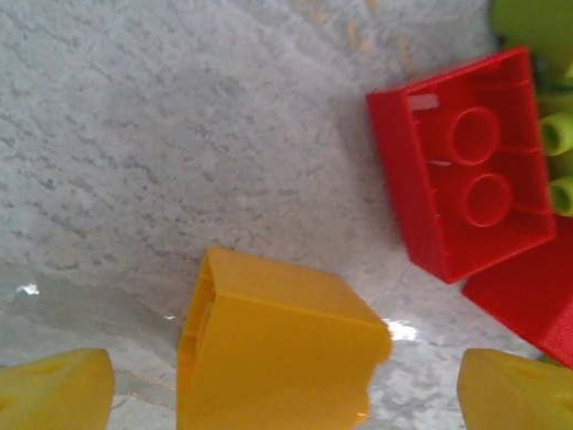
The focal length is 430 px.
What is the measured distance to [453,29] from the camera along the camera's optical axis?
11.5 centimetres

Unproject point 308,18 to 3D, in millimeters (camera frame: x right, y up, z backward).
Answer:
(5, 48, -105)

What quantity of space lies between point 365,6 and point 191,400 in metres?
0.10

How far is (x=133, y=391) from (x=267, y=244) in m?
0.05

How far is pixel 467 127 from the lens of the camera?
10.1 centimetres

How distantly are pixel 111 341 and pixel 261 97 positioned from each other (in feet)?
0.24

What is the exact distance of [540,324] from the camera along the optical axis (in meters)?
0.11

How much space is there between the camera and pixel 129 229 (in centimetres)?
10.6

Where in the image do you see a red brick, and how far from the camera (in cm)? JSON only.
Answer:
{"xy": [466, 161], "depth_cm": 9.8}

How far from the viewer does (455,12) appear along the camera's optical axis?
0.11 meters

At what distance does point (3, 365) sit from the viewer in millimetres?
105

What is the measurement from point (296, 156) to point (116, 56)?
49 mm

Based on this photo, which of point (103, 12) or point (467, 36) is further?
point (467, 36)

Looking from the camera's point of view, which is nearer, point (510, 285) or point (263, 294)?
point (263, 294)

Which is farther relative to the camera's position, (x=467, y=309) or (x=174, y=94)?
(x=467, y=309)

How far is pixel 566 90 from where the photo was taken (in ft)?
0.33

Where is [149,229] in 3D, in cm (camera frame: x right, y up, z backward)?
(-3.4, -0.4, -10.7)

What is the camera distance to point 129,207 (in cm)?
10.5
